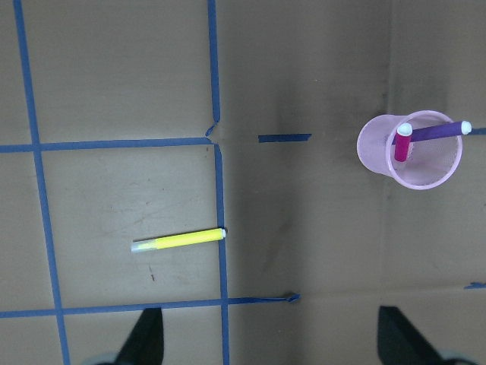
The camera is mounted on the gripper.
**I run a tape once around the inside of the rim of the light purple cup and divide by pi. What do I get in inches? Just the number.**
3

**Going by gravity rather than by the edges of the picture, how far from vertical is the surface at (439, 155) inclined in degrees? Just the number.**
4

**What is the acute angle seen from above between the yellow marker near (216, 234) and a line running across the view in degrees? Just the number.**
8

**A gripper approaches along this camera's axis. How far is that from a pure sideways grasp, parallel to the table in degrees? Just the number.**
79

